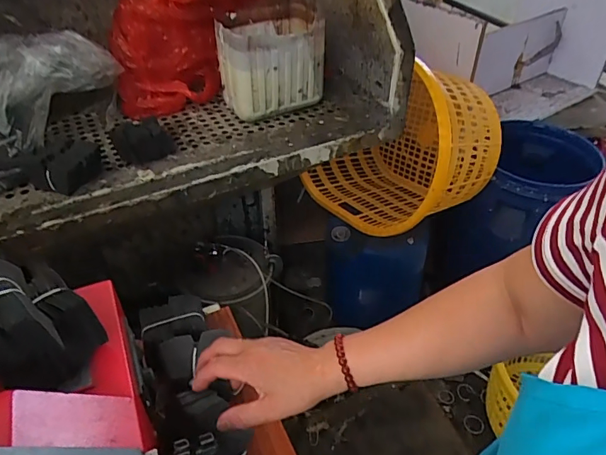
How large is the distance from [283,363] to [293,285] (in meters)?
1.266

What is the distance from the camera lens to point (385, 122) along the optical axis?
0.929 meters

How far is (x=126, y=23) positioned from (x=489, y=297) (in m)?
0.796

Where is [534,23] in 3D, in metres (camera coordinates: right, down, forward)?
(0.773, -0.682, 1.532)

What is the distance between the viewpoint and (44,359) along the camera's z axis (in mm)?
374

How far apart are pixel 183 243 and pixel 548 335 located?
119.5 centimetres

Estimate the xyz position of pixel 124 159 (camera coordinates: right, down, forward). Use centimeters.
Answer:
(-32.1, -12.3, 82.6)

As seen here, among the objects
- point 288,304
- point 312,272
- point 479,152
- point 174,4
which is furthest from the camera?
point 312,272

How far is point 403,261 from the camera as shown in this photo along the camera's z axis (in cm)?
129.3

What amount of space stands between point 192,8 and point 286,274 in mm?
1031

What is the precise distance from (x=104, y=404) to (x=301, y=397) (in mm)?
174

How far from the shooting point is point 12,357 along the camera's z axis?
1.146ft

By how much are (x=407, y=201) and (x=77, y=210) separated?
3.083 feet

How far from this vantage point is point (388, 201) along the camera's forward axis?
4.555 ft

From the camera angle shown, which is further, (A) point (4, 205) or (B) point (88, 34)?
(B) point (88, 34)

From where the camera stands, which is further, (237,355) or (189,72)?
(189,72)

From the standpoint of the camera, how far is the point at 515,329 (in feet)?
1.320

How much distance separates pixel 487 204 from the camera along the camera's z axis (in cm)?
123.1

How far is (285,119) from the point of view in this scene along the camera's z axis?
969 mm

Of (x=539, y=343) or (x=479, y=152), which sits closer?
(x=539, y=343)

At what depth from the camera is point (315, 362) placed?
455 millimetres

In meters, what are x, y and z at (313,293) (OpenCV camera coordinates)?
(0.039, 0.252, 1.743)

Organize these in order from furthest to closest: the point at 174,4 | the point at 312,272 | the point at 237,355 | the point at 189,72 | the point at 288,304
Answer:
the point at 312,272 > the point at 288,304 > the point at 189,72 > the point at 174,4 > the point at 237,355
